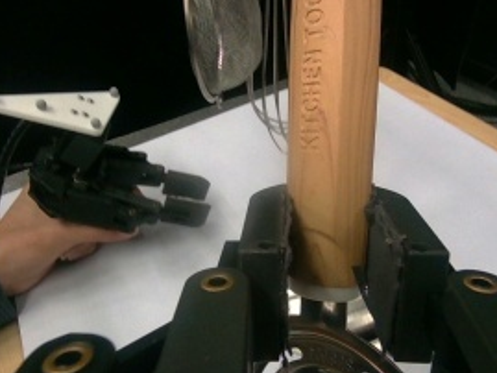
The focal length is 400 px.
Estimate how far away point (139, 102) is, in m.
1.356
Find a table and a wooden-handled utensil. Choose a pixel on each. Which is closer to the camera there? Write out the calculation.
Table: pixel (486, 222), depth ≈ 38.2 cm
Wooden-handled utensil: pixel (333, 120), depth ≈ 9.4 cm
Compare the depths: 9.4 < 38.2
Closer: wooden-handled utensil
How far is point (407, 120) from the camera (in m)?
0.503
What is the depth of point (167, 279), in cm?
36.0
